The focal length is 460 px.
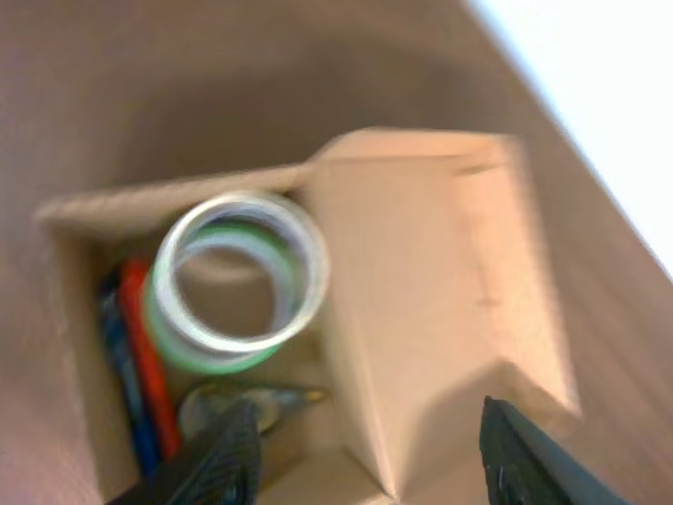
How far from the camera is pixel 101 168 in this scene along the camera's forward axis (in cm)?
32.5

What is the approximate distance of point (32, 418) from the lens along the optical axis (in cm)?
30.1

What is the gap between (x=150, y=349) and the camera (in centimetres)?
30.4

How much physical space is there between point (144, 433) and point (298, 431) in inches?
4.01

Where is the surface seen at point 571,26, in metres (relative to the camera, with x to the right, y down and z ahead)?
(0.197, -0.190, 0.369)

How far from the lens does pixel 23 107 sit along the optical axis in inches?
12.54

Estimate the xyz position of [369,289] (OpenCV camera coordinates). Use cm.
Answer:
(1.9, 2.1, 25.7)

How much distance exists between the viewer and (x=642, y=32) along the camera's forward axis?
32.7cm

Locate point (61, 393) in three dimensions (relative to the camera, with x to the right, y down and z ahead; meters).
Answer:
(-0.173, 0.089, 0.305)

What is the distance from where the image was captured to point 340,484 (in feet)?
0.919

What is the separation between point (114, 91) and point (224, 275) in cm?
14.9

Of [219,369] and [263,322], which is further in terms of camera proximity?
[263,322]

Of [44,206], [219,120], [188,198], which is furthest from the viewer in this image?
[219,120]

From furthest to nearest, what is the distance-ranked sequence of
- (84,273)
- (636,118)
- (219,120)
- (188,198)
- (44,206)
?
(636,118) > (219,120) > (44,206) > (84,273) > (188,198)

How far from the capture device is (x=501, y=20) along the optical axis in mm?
418

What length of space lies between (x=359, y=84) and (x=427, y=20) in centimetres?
9.4

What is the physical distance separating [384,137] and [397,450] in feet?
0.575

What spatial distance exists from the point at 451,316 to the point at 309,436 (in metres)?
0.142

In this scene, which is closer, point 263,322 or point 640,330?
point 263,322

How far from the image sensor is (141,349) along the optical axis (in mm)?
301

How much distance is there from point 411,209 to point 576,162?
23.5 cm

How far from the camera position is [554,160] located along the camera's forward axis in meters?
0.419
